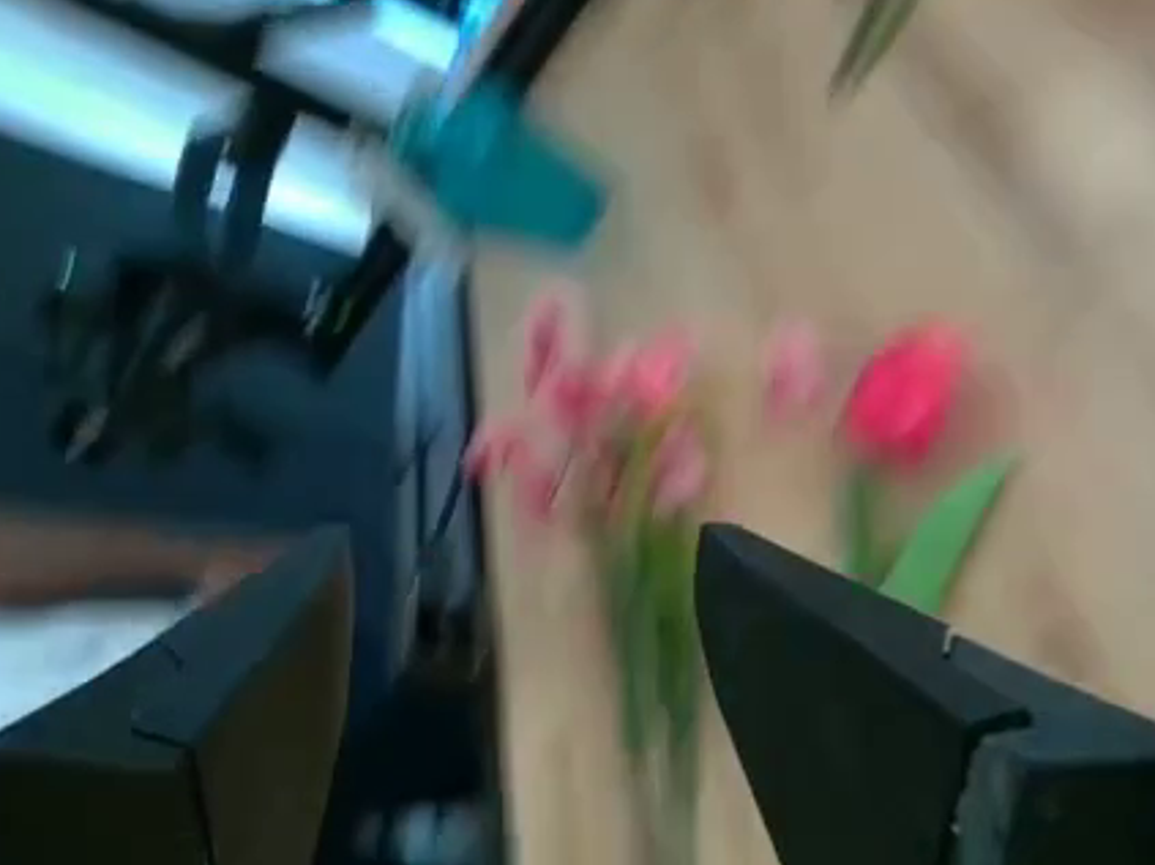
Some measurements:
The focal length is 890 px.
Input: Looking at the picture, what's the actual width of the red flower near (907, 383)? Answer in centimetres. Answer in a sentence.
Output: In reality, the red flower near (907, 383) is 3.4 cm wide.
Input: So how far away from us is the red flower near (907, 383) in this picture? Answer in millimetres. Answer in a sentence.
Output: Relative to the camera, the red flower near (907, 383) sits at a depth of 306 mm.
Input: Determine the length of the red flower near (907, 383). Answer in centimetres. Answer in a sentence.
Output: The length of the red flower near (907, 383) is about 4.9 cm.
